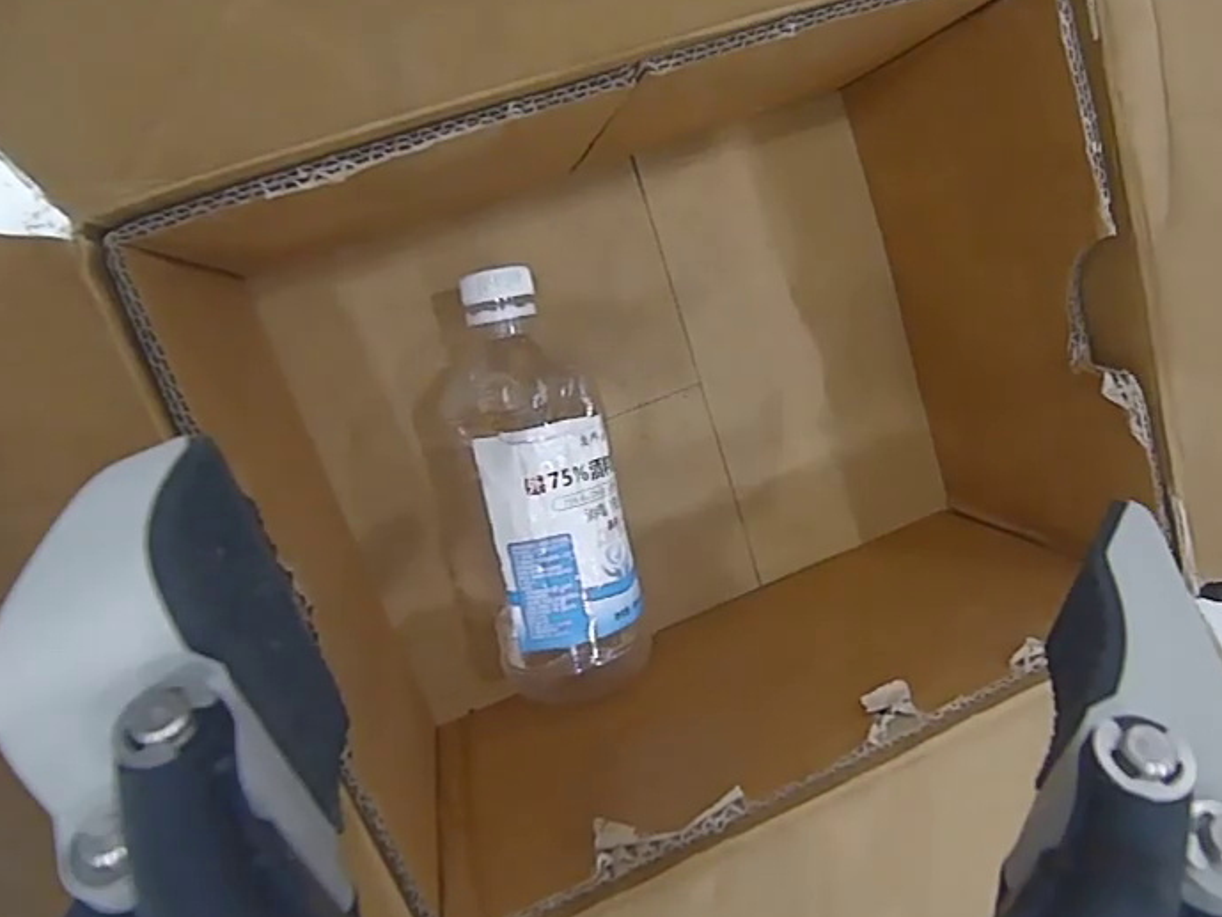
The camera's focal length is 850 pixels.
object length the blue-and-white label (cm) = 8.9
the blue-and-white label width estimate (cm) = 5.3
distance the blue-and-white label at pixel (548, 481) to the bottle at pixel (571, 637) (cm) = 6.6
